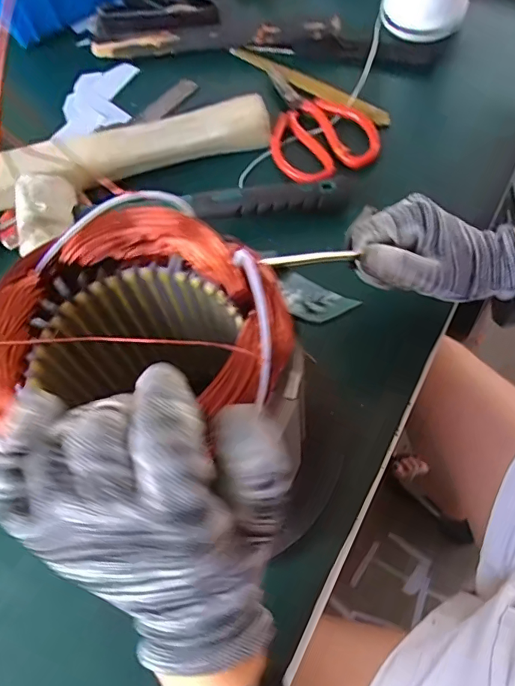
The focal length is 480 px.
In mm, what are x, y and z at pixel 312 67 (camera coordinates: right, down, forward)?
(62, -277, 551)

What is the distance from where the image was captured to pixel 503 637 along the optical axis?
38.7cm

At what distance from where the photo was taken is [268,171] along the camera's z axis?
50.6 cm

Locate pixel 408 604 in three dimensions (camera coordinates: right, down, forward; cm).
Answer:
(31.3, 54.5, 88.9)

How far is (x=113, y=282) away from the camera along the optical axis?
27.5cm

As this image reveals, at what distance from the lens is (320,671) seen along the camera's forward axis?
45.7 cm

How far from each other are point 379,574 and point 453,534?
7.13 inches

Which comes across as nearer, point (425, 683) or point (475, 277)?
point (475, 277)

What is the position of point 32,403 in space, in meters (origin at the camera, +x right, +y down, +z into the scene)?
(-0.084, 0.025, 0.191)

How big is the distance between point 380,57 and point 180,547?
547mm

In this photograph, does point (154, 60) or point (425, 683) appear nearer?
point (425, 683)

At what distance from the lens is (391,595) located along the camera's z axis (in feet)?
2.98

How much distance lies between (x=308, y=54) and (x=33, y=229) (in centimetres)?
33.4

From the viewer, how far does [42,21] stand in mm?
613

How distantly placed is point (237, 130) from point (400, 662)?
0.54 m

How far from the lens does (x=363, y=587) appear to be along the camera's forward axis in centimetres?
92.7

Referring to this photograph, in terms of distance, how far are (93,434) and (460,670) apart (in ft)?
1.44

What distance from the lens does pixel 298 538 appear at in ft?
1.03

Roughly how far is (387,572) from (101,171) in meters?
0.88

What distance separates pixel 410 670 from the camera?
41.0cm

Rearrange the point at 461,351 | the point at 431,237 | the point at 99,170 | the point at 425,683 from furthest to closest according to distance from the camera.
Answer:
the point at 461,351
the point at 99,170
the point at 425,683
the point at 431,237

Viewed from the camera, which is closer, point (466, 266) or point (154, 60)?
point (466, 266)

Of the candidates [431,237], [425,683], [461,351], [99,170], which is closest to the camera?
[431,237]
